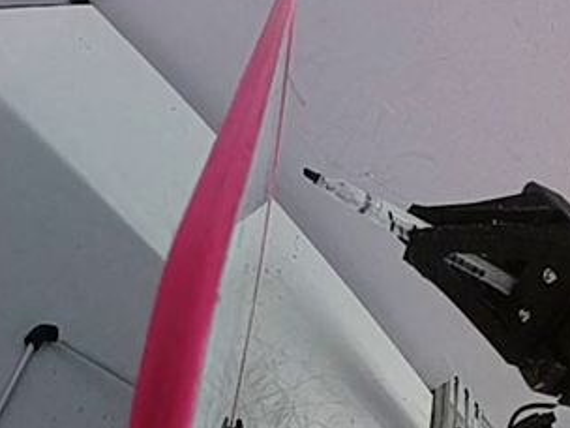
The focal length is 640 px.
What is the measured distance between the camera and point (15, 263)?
1.347ft

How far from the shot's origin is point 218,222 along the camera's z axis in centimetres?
7.7

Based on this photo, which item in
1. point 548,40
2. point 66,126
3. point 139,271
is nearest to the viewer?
point 139,271

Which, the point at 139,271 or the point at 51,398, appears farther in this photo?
the point at 139,271

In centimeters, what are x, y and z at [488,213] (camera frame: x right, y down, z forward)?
(9.1, -0.2, 27.7)

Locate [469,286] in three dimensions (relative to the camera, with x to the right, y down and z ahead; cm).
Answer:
(8.3, 3.0, 27.8)

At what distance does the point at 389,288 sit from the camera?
864 millimetres

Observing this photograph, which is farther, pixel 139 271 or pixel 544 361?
pixel 139 271

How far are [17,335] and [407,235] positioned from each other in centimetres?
25.2

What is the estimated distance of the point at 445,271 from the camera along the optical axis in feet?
0.891

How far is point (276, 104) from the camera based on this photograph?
83.0 cm

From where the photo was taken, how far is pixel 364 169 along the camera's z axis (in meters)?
0.826

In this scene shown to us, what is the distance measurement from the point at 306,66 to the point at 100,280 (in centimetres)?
44.9

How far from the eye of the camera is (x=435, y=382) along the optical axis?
88.6 cm

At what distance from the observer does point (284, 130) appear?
2.741ft

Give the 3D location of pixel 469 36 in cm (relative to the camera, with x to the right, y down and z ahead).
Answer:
(23.1, -21.7, 75.2)

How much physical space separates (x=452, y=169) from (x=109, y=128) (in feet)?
1.398

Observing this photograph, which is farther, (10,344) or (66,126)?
(66,126)

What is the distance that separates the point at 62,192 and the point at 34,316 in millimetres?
140

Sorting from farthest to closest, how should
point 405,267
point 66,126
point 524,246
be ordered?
point 405,267, point 66,126, point 524,246

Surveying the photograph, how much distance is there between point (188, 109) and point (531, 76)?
434 millimetres

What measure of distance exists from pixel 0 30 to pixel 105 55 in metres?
0.155

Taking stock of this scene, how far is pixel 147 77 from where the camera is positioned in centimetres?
77.8
